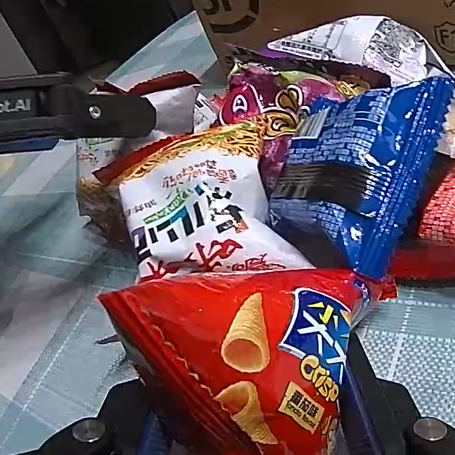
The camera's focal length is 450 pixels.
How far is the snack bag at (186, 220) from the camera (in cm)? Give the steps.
True span ≈ 4.9 cm
Edge pixels: (131, 240), (265, 194)
Apparent span = √((265 - 131)² + (240 - 194)²) = 142 px
Distance = focal length · true span / apparent span = 450 · 4.9 / 142 = 15.5 cm
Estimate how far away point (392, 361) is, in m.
0.13
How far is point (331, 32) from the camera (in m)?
0.21
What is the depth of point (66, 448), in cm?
7.0
